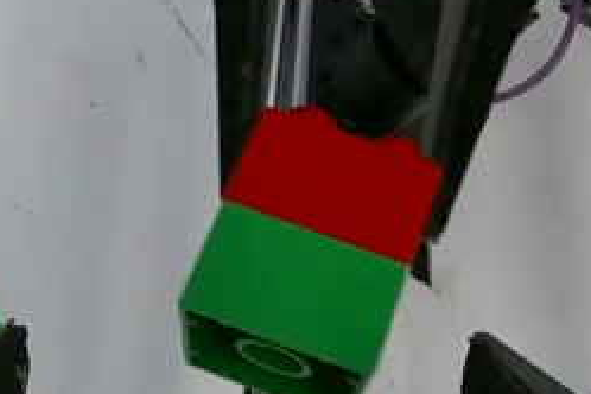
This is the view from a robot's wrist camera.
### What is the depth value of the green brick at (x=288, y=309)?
5.6 in

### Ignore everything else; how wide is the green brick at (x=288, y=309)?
1.2 in

